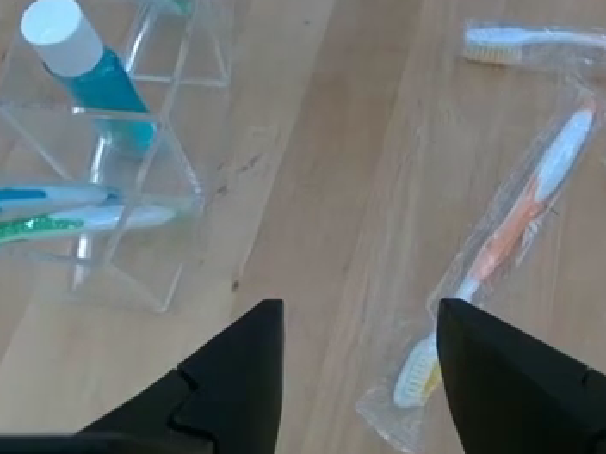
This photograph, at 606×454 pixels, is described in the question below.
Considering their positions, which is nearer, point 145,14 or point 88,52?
point 88,52

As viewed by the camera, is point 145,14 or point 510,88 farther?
point 145,14

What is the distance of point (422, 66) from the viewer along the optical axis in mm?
297

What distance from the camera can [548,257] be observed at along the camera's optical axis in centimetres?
25.8

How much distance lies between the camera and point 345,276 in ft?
0.850

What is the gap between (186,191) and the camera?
0.907ft

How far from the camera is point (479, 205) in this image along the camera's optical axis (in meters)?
0.269

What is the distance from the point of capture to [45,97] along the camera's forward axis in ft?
0.985

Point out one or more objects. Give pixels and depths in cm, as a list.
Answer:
- orange-handled wrapped toothbrush (503,246): 26.1 cm

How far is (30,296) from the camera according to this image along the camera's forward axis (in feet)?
0.857

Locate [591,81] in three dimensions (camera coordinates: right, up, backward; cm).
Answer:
(15.2, 7.7, -29.0)

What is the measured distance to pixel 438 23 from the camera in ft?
1.007

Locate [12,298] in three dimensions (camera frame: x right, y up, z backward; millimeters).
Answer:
(-136, -33, -261)

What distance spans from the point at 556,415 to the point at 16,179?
0.284m

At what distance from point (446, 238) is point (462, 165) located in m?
0.039

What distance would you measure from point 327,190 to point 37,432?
17.3cm

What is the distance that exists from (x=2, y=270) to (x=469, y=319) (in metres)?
0.243

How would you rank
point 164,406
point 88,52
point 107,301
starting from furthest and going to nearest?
1. point 107,301
2. point 88,52
3. point 164,406
